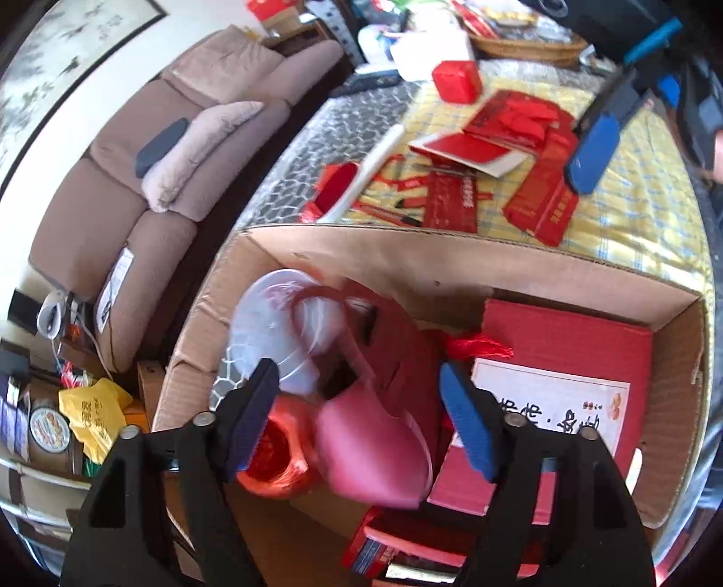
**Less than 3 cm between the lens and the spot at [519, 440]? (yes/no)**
No

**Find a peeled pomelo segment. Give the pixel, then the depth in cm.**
I don't see a peeled pomelo segment.

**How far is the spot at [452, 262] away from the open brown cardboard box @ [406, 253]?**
2.9 cm

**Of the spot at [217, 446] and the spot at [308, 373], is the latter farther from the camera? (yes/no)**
Yes

